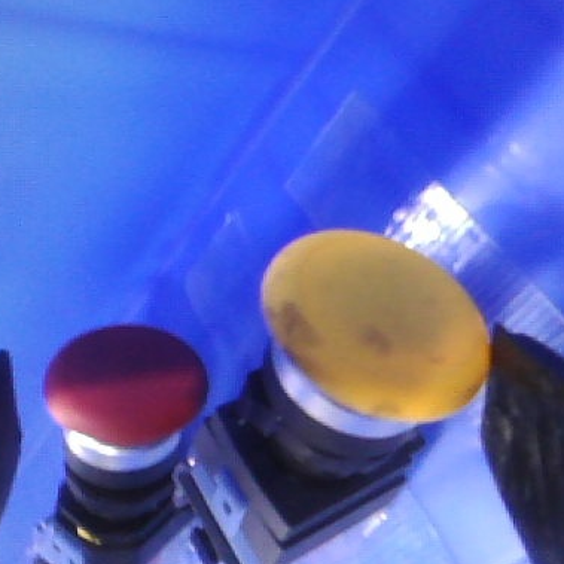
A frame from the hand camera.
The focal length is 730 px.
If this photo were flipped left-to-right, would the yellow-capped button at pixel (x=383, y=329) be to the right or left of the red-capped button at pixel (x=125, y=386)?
Left.
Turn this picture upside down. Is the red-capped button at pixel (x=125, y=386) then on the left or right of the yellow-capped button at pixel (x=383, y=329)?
Right.
